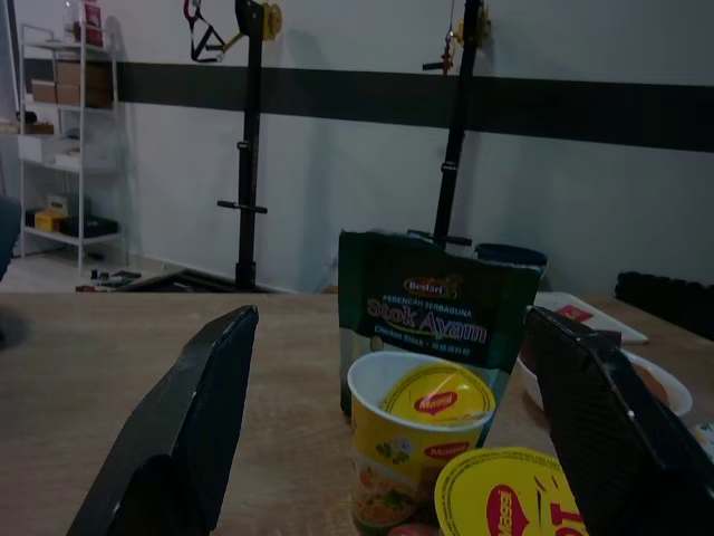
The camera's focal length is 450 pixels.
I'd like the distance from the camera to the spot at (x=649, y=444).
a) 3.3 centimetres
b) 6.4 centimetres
b
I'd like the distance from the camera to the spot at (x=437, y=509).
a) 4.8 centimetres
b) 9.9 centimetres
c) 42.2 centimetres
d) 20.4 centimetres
d
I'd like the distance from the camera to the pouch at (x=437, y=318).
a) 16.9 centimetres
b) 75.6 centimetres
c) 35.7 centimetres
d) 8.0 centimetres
c
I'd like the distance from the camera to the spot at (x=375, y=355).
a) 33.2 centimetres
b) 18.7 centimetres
a
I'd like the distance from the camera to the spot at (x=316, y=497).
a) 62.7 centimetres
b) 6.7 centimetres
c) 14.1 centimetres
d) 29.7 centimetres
d
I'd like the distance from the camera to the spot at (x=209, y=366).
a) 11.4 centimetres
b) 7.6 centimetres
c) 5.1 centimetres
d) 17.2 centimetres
b
